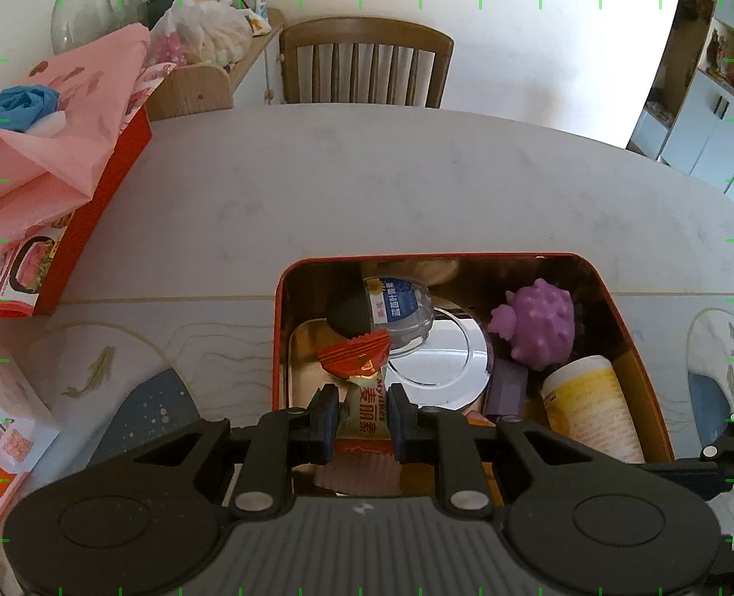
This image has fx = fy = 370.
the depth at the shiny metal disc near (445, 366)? 18.4 centimeters
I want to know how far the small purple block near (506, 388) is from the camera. 18.6 centimeters
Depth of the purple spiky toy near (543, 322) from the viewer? 18.1 centimeters
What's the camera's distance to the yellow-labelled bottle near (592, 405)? 15.1 centimeters
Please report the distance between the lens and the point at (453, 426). 9.3 centimeters
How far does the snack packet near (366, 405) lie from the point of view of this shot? 14.9 centimeters
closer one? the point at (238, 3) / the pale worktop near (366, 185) The pale worktop near (366, 185)
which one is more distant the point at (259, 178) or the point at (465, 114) The point at (465, 114)
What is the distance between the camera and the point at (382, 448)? 14.0 centimeters
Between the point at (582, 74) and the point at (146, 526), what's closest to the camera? The point at (146, 526)
